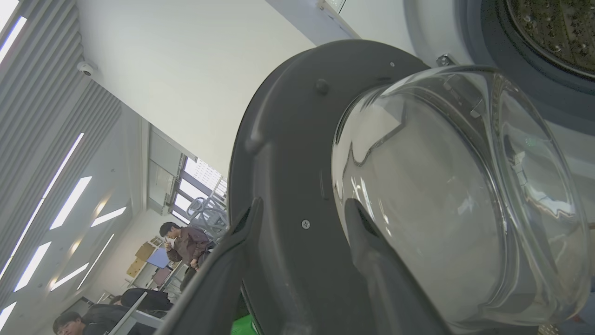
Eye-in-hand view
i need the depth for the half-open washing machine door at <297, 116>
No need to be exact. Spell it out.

Two hundred ten millimetres.

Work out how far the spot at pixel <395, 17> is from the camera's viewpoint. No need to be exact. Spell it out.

Three hundred twenty-three millimetres.

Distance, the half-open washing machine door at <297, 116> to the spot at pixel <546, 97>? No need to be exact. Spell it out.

Three hundred fifty millimetres.

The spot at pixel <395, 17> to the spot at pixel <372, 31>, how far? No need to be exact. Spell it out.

Sixty-six millimetres.

